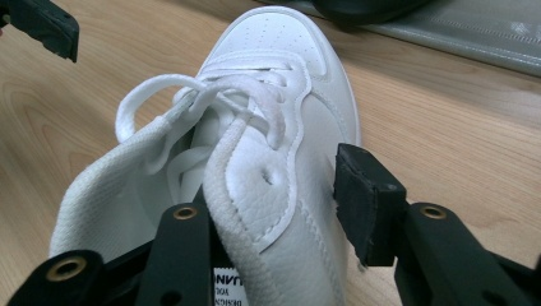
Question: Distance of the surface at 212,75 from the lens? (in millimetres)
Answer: roughly 133mm

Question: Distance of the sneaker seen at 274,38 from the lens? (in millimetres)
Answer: roughly 166mm

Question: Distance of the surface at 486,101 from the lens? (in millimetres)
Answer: roughly 180mm

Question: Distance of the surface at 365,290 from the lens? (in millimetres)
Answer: roughly 140mm

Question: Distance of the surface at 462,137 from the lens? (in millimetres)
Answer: roughly 171mm

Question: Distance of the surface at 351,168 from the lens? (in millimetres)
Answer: roughly 86mm

